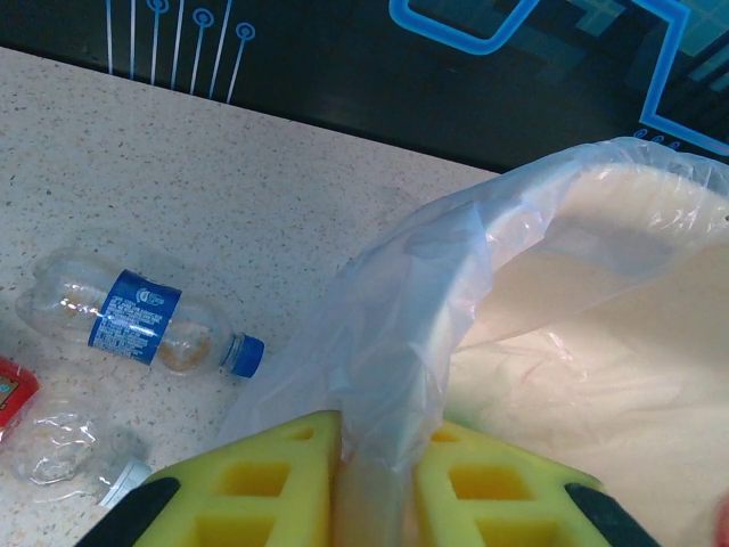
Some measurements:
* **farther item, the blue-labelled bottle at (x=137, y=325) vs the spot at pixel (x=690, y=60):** The spot at pixel (x=690, y=60)
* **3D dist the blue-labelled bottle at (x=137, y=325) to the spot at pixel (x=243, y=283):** 4.4 inches
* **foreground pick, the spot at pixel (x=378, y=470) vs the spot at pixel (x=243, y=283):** The spot at pixel (x=378, y=470)
